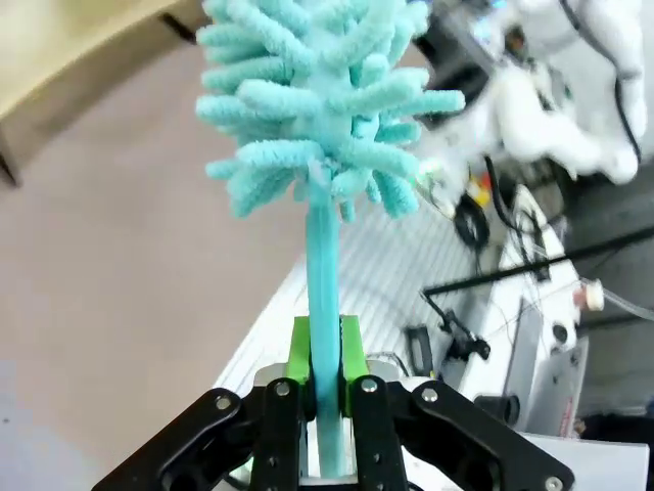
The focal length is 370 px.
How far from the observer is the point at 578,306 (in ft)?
3.826

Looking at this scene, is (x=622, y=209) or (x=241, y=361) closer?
(x=241, y=361)

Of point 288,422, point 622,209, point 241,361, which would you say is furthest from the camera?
point 622,209

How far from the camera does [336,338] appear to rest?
12.3cm

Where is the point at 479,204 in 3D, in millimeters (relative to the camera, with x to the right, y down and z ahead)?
(475, -146, 1082)

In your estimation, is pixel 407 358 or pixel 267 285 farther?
pixel 407 358

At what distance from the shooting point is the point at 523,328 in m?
0.976

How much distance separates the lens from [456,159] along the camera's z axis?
0.927 metres

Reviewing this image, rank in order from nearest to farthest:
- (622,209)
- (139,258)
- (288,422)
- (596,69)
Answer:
1. (288,422)
2. (139,258)
3. (596,69)
4. (622,209)

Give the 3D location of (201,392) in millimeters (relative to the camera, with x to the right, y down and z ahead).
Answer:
(-175, 197, 473)

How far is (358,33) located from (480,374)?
3.031 feet

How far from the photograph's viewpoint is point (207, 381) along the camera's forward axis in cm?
48.1

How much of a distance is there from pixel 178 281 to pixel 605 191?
3654mm

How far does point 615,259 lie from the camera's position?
245.3cm

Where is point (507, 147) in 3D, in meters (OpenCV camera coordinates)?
(0.419, -0.240, 0.770)

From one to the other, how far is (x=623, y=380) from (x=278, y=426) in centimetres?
277.7

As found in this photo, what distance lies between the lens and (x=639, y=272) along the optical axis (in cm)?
220.3

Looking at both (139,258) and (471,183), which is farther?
(471,183)

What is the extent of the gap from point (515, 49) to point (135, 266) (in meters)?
2.378

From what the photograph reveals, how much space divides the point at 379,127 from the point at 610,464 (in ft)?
2.103

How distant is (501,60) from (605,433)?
1881 mm

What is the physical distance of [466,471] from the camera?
0.088m

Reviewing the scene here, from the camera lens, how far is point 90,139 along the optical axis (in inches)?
17.76
